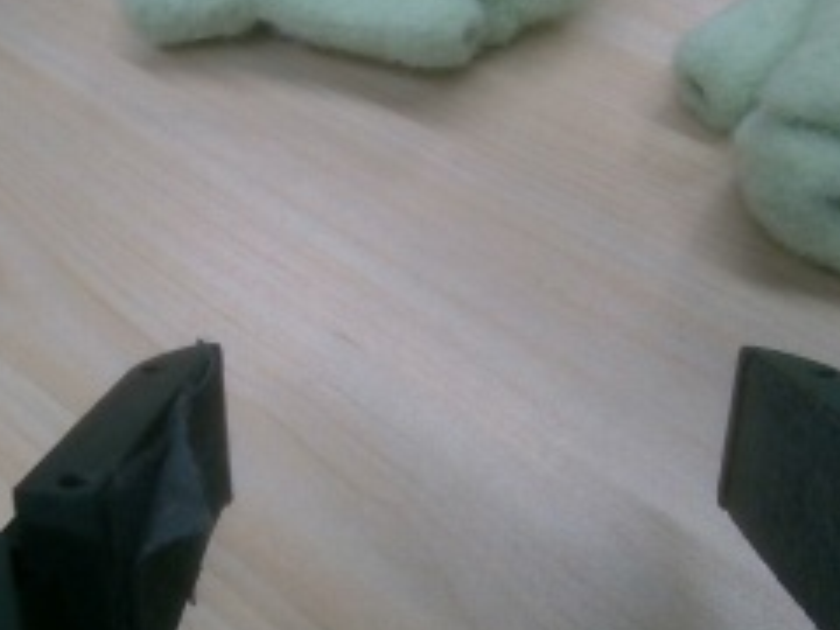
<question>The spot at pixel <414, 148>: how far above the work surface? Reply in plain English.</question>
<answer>Its height is 0.0 inches.</answer>
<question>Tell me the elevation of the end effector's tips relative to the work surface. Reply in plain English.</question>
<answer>The drop is 0.9 inches.</answer>
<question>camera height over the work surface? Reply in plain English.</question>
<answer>It's 5.0 inches up.</answer>
